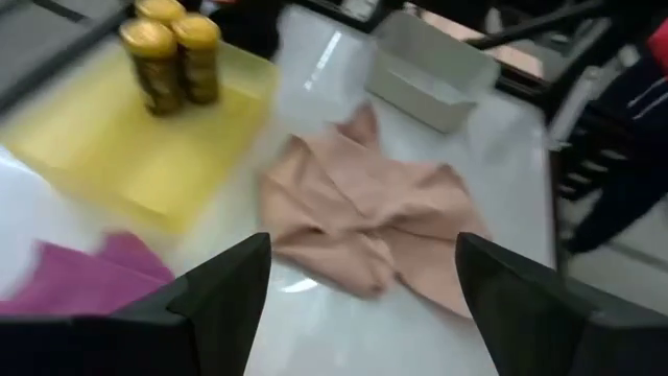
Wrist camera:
To reach the yellow tray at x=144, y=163, the hand has to go left.
The Euclidean distance from the gripper fingertips to the yellow-lidded spice jar at x=149, y=40 is 37.6 centimetres.
The off-center distance of the pink cloth at x=367, y=213 from the gripper centerline is 2.7 centimetres right.
The fingertips would draw even with the yellow tray after a forward move of 29.9 centimetres.
Along the tool axis, the pink cloth at x=367, y=213 sits beyond the tool tip by 28.0 centimetres.
